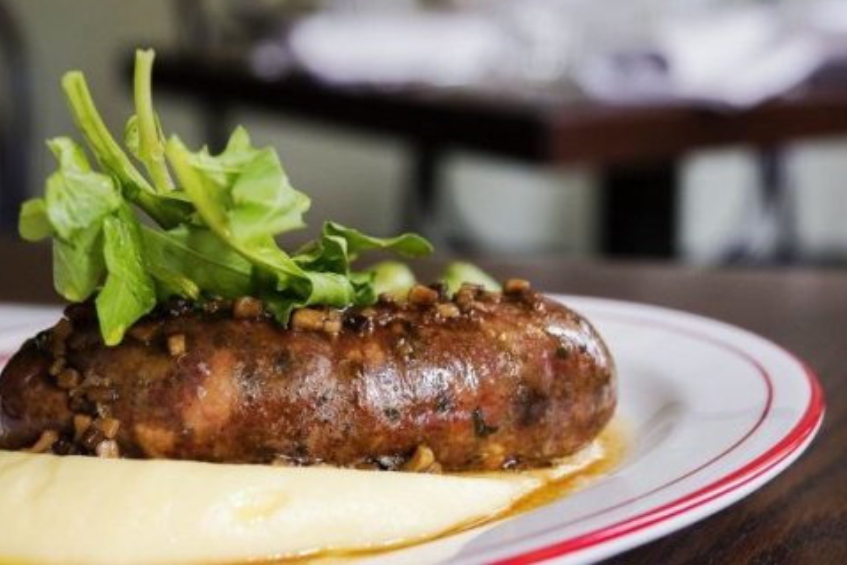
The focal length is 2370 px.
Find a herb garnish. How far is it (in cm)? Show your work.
Position in the image: (186, 224)
Edge pixels: (48, 185), (427, 252)
Apparent size = sqrt((427 - 48)^2 + (252 - 185)^2) = 385 px
Physical size: about 7.7 cm
Distance = focal length * physical size / apparent size = 2370 * 7.7 / 385 = 47.4 cm
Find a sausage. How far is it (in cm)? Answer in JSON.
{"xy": [318, 383], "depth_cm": 47.5}
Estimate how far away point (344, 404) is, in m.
0.477
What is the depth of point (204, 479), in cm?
46.4
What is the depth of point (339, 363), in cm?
47.8
